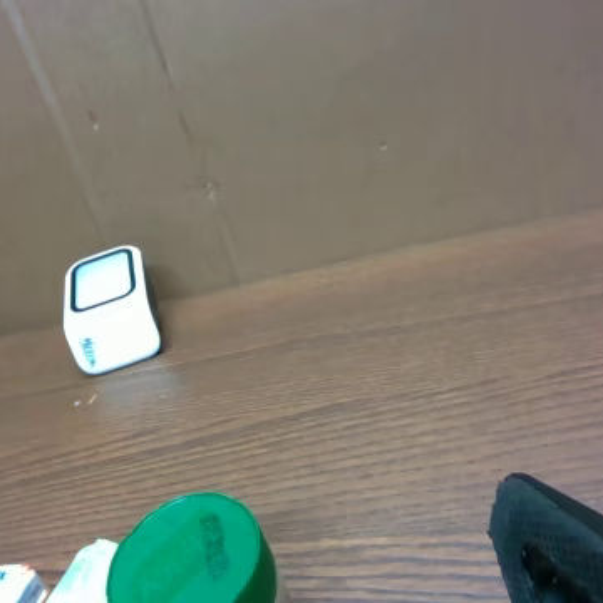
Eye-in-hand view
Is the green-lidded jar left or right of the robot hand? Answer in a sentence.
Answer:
With respect to the fingers, the green-lidded jar is located on the left.
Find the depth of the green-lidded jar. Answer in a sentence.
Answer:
In this image, the depth of the green-lidded jar is roughly 8.6 inches.
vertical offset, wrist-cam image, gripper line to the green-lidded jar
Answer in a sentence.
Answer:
Aligning the fingers with the green-lidded jar, as seen in the wrist camera, takes a vertical move of 4.5 inches down.
